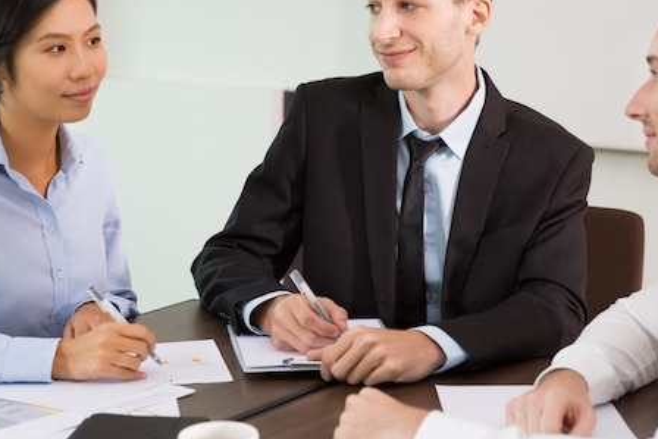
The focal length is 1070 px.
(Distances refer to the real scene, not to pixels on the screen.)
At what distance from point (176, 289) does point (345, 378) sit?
2.63 m

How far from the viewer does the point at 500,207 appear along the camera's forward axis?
6.91 ft

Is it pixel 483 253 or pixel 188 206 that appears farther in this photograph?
pixel 188 206

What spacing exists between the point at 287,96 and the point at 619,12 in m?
1.28

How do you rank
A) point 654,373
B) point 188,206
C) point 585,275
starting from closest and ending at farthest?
point 654,373, point 585,275, point 188,206

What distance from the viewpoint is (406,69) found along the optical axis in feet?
6.99

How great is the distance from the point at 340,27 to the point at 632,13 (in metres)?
1.09

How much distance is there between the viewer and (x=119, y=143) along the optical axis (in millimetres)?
4229

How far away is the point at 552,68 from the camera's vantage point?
10.3 feet

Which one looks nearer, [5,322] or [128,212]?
[5,322]

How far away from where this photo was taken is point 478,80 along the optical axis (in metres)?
2.27

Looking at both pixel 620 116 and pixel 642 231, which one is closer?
pixel 642 231

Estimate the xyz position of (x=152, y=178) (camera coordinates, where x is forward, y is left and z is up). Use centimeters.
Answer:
(418, 69, 16)

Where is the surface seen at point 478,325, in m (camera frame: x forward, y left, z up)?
(1.80, -0.25, -0.18)

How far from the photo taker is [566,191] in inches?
83.0

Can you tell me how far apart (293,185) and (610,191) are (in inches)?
52.1

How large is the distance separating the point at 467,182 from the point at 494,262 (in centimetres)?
16

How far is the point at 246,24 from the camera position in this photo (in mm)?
3921

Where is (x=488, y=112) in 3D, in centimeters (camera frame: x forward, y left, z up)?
(218, -33, 22)

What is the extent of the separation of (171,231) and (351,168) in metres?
2.07

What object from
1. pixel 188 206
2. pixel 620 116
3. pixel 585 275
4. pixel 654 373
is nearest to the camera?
pixel 654 373

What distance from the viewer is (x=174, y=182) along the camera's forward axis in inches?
162

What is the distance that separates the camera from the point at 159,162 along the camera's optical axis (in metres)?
4.15
